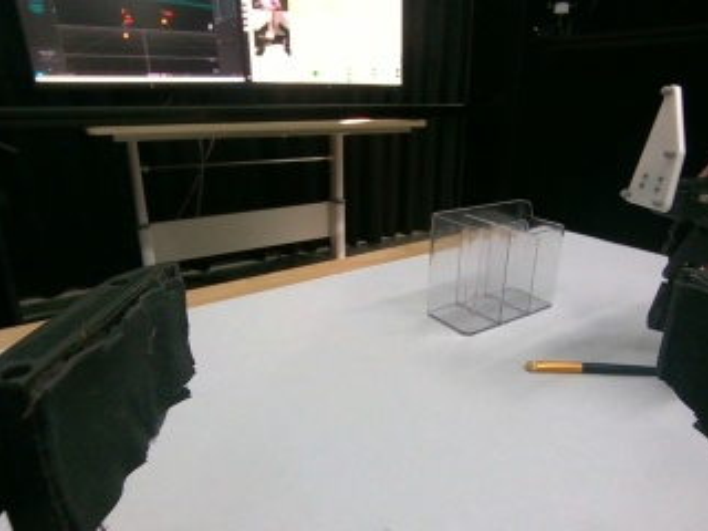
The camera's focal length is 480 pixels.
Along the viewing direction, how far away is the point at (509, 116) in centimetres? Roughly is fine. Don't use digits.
one hundred forty-seven centimetres
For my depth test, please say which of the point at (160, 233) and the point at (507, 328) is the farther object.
the point at (160, 233)
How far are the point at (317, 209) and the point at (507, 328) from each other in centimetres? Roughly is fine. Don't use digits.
one hundred sixty-three centimetres
